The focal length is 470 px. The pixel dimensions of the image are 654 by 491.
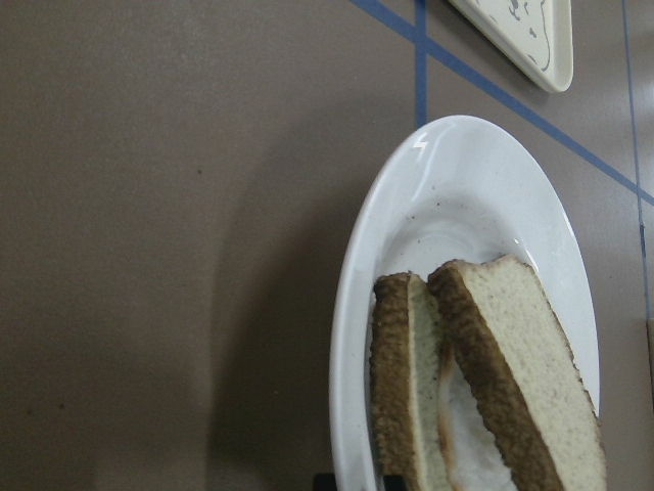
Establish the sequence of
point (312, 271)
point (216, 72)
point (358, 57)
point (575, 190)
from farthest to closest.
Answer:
point (575, 190) > point (358, 57) > point (312, 271) > point (216, 72)

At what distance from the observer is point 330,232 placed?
0.20 m

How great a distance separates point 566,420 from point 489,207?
0.10 meters

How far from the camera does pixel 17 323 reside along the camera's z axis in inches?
4.73

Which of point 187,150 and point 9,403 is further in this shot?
point 187,150

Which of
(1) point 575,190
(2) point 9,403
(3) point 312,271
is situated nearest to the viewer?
(2) point 9,403

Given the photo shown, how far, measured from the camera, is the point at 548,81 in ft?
1.12

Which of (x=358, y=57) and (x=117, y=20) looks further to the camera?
(x=358, y=57)

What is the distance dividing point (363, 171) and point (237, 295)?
8.6 centimetres

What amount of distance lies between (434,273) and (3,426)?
0.449 ft

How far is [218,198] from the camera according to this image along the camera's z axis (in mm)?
163

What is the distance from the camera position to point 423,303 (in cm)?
17.0

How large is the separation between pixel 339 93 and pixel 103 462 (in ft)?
0.54

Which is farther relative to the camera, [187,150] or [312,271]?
[312,271]

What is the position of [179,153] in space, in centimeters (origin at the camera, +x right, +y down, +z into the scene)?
(-4.8, -3.0, 15.4)

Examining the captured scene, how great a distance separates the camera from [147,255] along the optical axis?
14.4 cm

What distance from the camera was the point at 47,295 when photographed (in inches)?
4.92

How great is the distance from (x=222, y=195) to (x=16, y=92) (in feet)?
0.21

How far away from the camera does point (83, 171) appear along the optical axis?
0.13 metres

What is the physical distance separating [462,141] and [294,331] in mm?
111

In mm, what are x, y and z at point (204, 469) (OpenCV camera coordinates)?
(-39, 70, 150)

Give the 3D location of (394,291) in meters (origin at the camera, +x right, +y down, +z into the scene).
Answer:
(0.024, 0.015, 0.166)

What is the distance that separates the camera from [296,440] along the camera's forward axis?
17.6cm
